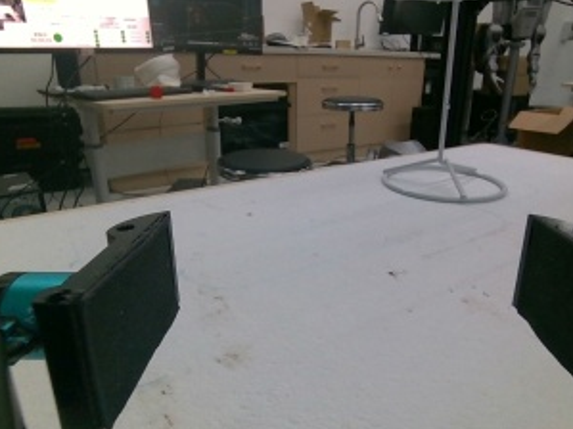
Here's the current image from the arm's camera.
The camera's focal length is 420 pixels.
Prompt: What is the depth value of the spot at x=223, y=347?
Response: 21.3 cm

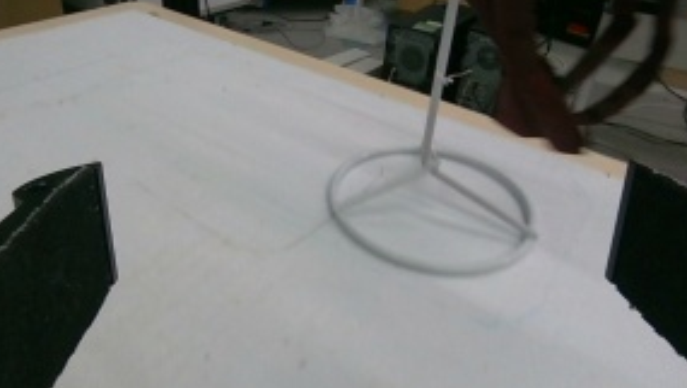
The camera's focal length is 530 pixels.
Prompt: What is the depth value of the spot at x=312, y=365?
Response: 25.2 cm

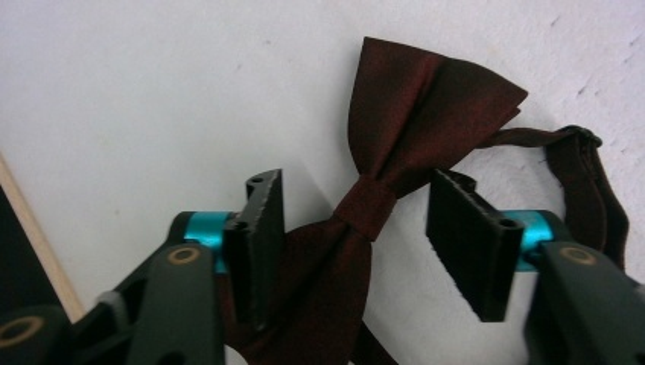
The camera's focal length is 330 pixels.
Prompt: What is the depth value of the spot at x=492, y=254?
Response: 6.6 cm

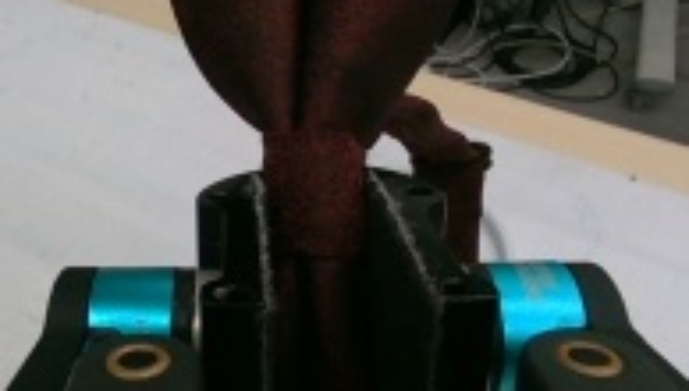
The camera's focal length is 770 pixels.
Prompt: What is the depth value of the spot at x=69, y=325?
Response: 8.0 cm

